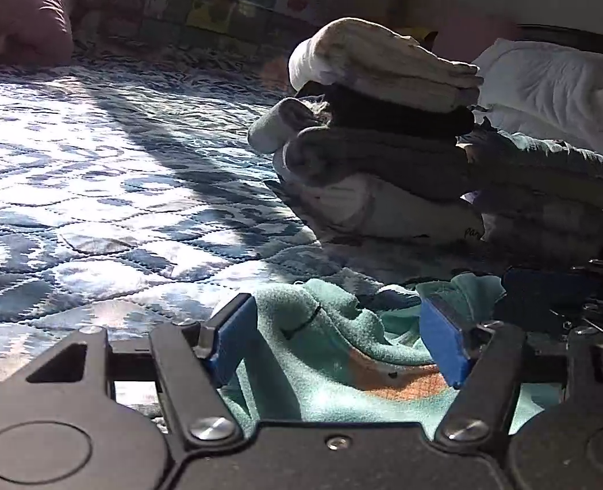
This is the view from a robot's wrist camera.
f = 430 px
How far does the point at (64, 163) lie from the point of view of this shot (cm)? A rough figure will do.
About 38 centimetres.
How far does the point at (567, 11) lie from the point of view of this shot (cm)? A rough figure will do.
About 111 centimetres.
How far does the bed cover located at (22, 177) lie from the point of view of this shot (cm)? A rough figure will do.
About 33 centimetres.
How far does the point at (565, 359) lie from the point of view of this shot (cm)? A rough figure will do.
About 8 centimetres.
